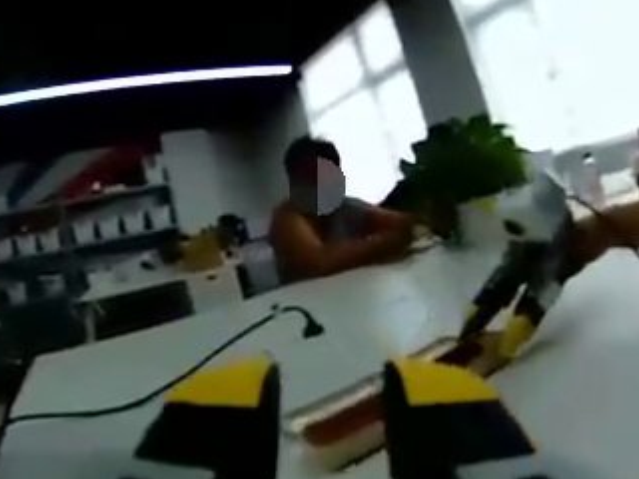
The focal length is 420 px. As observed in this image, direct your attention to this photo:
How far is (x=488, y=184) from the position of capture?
1.094 meters

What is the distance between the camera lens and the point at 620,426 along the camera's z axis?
0.215 m

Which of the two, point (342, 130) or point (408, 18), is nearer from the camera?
point (408, 18)

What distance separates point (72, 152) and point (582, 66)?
529.3 cm

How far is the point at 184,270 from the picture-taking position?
3202mm

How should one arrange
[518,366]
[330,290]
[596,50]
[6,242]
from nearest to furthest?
[518,366] → [330,290] → [596,50] → [6,242]

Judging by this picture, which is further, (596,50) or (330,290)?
(596,50)

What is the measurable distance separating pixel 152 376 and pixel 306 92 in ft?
14.661

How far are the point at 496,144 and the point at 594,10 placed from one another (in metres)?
1.852

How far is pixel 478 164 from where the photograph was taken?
3.580 feet

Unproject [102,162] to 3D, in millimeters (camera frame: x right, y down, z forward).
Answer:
(-2681, -867, 4592)

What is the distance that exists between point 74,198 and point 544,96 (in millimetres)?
4930

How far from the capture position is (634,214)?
352 millimetres

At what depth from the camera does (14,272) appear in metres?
3.936

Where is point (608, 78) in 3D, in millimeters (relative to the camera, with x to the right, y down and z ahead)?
(1809, -940, 2004)

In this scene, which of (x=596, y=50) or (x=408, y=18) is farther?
(x=408, y=18)

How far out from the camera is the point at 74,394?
0.574 m

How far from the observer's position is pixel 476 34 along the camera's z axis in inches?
105.58

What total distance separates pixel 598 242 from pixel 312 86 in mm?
4410

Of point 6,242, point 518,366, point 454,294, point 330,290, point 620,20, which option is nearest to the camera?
point 518,366

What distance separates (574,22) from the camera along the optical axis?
2.045m

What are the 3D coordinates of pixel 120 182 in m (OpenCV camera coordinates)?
(-2.435, -0.631, 4.667)

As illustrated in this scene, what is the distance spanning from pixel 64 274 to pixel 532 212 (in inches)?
197.36
